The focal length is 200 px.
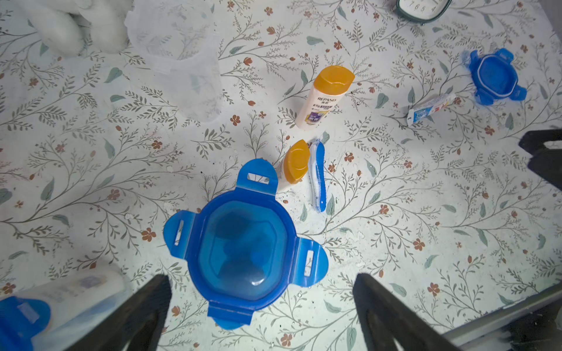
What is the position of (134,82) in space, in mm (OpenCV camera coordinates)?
(-216, -141, 321)

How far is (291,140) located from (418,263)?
268 mm

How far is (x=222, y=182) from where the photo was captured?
0.995 feet

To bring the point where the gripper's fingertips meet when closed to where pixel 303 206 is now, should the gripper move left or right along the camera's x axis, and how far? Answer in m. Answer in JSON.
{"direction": "right", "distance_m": 0.055}

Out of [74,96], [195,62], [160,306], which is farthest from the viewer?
[74,96]

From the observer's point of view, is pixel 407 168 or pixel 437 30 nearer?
pixel 407 168

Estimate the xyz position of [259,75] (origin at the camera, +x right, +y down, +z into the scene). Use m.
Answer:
(-0.014, -0.159, 0.341)

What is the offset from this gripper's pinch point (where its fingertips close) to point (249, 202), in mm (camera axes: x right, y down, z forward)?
(-14, -29, 60)

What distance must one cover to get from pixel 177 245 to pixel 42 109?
352 mm

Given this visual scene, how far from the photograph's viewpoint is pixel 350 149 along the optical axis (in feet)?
1.078

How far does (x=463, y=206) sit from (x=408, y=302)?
17.7 cm

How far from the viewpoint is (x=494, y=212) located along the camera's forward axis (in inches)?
12.99

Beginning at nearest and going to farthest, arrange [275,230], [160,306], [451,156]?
[160,306] → [275,230] → [451,156]

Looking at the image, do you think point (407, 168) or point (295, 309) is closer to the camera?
point (295, 309)

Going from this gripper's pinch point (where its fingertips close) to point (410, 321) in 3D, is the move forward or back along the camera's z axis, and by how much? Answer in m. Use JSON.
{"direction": "back", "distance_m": 0.033}

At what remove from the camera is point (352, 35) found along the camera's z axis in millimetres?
371

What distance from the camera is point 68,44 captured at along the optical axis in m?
0.296

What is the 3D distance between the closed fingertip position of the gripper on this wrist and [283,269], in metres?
0.056

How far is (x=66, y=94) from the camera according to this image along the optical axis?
1.015ft

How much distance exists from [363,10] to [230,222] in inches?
18.16

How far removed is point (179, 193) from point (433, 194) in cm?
41.1

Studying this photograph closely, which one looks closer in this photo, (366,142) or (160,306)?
(160,306)

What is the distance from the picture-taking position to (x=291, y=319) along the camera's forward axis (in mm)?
276

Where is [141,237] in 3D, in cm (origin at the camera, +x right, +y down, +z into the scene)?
(-17.9, 8.5, 28.2)

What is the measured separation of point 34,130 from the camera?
11.70 inches

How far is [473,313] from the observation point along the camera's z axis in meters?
0.298

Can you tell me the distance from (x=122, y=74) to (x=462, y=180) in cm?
59.5
